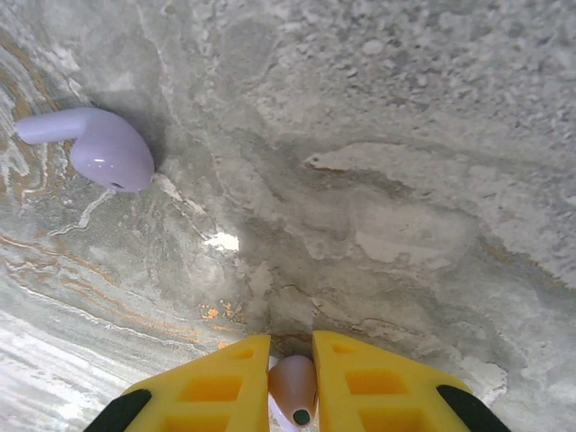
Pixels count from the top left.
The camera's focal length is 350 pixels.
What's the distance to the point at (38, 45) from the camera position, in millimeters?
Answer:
74 mm
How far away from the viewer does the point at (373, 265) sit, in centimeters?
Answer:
8.0 cm
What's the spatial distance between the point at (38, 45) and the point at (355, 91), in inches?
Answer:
2.7 in
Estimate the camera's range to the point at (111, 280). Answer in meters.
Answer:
0.098 m
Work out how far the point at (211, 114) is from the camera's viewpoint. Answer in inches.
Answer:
2.9 in
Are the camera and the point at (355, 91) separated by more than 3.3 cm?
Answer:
Yep
